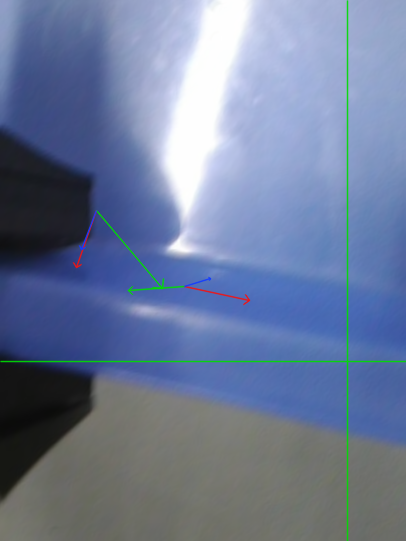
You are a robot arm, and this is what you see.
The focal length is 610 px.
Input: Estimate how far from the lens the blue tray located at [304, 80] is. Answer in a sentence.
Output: Seen from the camera, the blue tray located at [304, 80] lies at a depth of 132 mm.
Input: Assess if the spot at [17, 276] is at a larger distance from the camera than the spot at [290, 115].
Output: no
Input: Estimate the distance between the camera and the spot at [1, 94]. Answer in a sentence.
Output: The image puts the spot at [1, 94] at a depth of 144 mm.
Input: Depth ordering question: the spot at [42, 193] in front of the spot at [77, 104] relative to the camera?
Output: yes
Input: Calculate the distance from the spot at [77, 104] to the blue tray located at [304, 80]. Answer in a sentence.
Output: The distance from the spot at [77, 104] to the blue tray located at [304, 80] is 52 mm.
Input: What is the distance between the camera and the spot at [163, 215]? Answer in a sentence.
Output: In camera coordinates, the spot at [163, 215] has a depth of 140 mm.
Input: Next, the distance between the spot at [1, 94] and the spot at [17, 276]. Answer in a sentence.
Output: The direct distance between the spot at [1, 94] and the spot at [17, 276] works out to 69 mm.
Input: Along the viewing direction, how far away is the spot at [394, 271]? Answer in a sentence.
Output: In this image, the depth of the spot at [394, 271] is roughly 133 mm.
